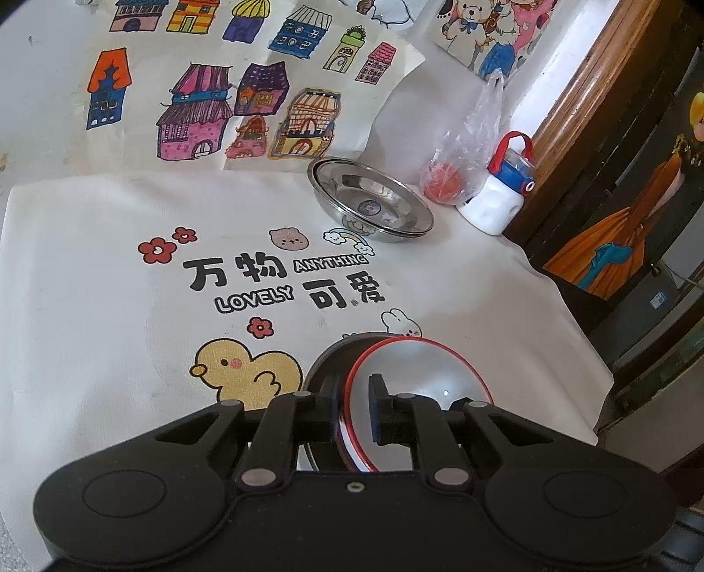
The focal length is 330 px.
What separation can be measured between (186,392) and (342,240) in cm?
23.0

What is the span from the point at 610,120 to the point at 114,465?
0.893 meters

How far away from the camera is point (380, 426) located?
0.102 m

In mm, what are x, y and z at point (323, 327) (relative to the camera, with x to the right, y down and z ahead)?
(-25, 19, 256)

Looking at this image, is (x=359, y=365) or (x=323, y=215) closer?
(x=359, y=365)

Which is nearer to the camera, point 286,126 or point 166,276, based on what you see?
point 166,276

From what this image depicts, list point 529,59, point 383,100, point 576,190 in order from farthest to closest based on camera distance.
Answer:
point 576,190, point 529,59, point 383,100

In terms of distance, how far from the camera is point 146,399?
15.7 centimetres

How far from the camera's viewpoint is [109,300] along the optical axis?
18.1 cm

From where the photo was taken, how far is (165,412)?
0.520 feet

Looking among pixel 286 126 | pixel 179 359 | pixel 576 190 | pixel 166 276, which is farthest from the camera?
pixel 576 190

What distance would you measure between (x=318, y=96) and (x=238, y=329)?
0.294 meters

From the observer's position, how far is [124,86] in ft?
0.643

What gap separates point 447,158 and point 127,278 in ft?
1.609

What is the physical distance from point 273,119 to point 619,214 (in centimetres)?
101.8

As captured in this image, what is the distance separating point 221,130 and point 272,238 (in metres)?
0.145

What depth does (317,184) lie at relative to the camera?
34.5 cm

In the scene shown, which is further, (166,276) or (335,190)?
(335,190)

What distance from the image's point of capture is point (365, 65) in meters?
0.329

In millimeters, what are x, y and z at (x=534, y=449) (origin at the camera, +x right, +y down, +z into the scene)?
(42, 34, 63)

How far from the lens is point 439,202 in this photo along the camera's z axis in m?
0.544

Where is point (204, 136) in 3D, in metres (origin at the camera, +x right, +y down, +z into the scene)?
(-0.164, -0.182, 0.299)

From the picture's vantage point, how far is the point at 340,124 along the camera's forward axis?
38.8 centimetres
